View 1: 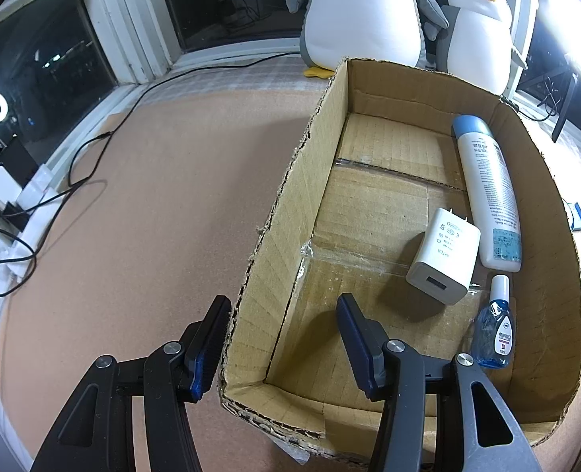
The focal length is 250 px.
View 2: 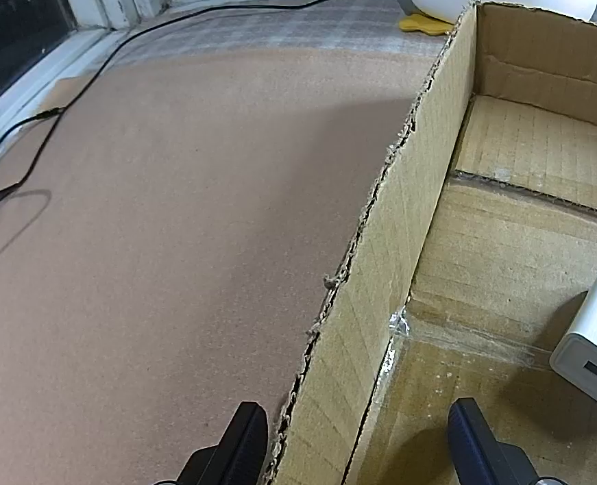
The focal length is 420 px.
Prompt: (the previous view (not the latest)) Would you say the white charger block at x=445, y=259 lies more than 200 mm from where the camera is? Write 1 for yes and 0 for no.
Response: 0

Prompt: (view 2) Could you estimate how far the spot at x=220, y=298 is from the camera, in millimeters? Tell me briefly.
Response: Roughly 169 mm from the viewpoint.

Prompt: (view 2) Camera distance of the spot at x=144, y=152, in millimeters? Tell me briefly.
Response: Looks like 251 mm.

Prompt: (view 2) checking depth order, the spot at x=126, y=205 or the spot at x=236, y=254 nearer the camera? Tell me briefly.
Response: The spot at x=236, y=254, I think.

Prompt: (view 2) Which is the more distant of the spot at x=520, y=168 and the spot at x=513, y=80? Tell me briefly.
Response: The spot at x=513, y=80 is farther.

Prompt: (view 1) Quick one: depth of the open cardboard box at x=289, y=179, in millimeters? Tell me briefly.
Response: It's 102 mm away.

